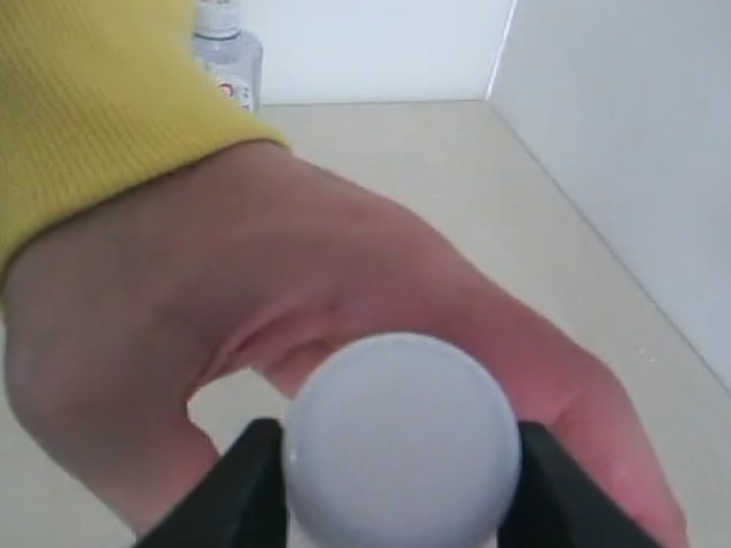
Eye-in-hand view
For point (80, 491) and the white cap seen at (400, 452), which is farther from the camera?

point (80, 491)

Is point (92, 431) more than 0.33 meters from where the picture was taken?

no

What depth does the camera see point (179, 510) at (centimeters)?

approx. 9.0 centimeters

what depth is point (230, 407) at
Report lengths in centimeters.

approx. 55.0 centimeters

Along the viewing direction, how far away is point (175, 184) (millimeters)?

approx. 153 millimeters

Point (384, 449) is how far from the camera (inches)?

approx. 4.0 inches

